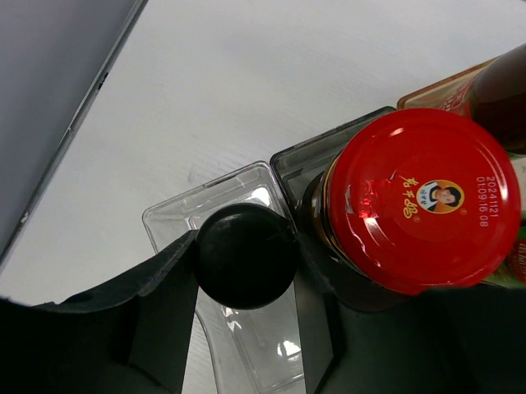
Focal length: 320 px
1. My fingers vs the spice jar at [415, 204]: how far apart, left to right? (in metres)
right by 0.058 m
